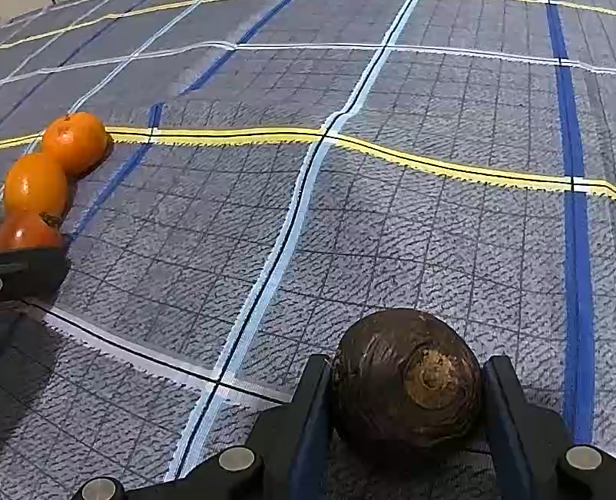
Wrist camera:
Q: Work out which of the surface at (107,447) and the surface at (44,223) is closer to the camera.
A: the surface at (107,447)
Q: camera to the surface at (494,118) distance pls
A: 7.7 in
Q: How far is the surface at (576,462) from me, looking through this camera?
A: 2.6 in
Q: How much further from the camera does the surface at (391,5) appear to be than the surface at (379,415)?
A: 8.2 in
Q: Estimate the distance from the camera to the surface at (235,232).
A: 7.1 in
Q: Measure the surface at (494,118) to the surface at (576,462), straight line.
A: 6.6 in
